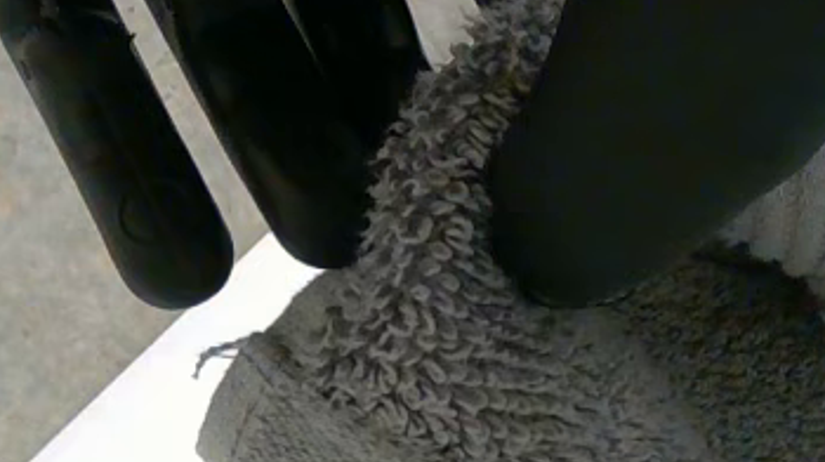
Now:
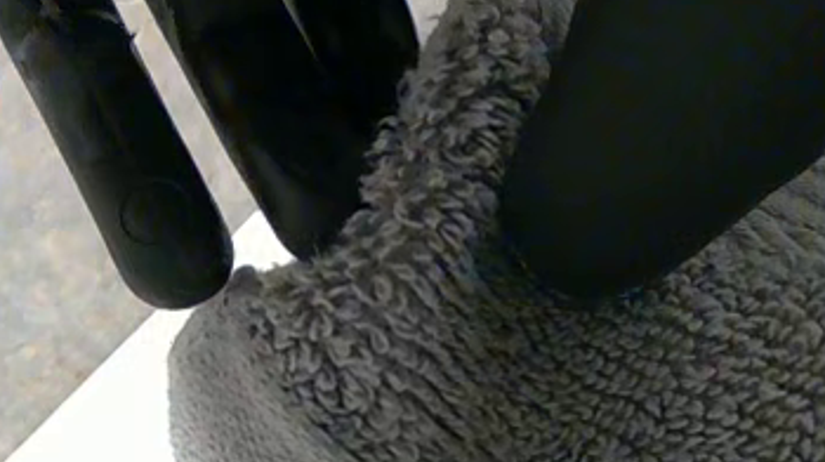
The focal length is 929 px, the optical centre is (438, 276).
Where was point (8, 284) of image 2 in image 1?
[66, 291]
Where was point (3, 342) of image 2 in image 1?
[61, 337]
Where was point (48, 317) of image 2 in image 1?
[97, 317]
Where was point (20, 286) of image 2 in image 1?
[75, 293]
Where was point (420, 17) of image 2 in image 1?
hidden
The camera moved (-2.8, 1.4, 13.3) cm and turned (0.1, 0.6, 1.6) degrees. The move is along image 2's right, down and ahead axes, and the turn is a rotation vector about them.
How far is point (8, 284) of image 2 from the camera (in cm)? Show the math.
In image 1: (66, 291)
Lens distortion: small
Without the rotation = (66, 291) rotated by (-0.1, -0.6, -1.6) degrees = (55, 303)
Parallax in x = 55 - 8 = 47 px
Pixels from centre = 55 - 438 = -383 px
Depth = (focal length · move right - pixels from centre · move ahead) / parallax = (929 · (-2.8) - (-383) · 13.3) / 47 = (-2601.2 - (-5093.9)) / 47 = 2492.7 / 47 = 53.0 cm
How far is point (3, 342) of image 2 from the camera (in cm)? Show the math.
In image 1: (61, 337)
Lens distortion: small
Without the rotation = (61, 337) rotated by (-0.1, -0.6, -1.6) degrees = (51, 350)
Parallax in x = 51 - 3 = 48 px
Pixels from centre = 51 - 438 = -387 px
Depth = (focal length · move right - pixels from centre · move ahead) / parallax = (929 · (-2.8) - (-387) · 13.3) / 48 = (-2601.2 - (-5147.1)) / 48 = 2545.9 / 48 = 53.0 cm
